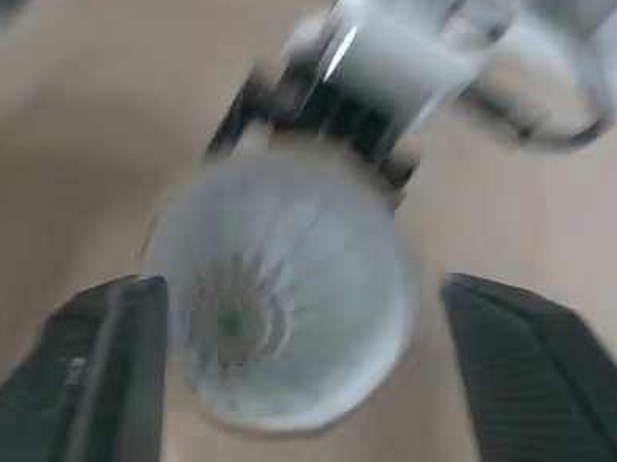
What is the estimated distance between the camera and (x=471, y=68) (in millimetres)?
193

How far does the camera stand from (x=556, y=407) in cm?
7.0

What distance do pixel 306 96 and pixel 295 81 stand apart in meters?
0.011

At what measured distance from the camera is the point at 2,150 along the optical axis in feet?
0.989

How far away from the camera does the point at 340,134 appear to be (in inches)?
8.95

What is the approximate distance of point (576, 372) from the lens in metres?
0.070

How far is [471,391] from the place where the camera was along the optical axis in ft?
0.319

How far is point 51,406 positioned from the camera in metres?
0.058

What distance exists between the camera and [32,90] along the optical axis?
33.4 centimetres

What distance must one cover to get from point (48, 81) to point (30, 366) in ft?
1.048

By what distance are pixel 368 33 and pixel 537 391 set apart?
0.463 feet

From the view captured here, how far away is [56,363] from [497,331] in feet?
0.184

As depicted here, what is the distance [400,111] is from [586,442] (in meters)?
0.154

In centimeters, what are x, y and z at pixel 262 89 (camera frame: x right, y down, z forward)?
(-1.8, -5.4, 23.6)

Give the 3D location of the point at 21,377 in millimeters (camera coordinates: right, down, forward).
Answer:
(-30, 15, 62)

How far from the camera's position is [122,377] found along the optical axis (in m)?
0.064

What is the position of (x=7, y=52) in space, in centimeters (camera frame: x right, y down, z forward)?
(-17.3, -10.3, 34.1)
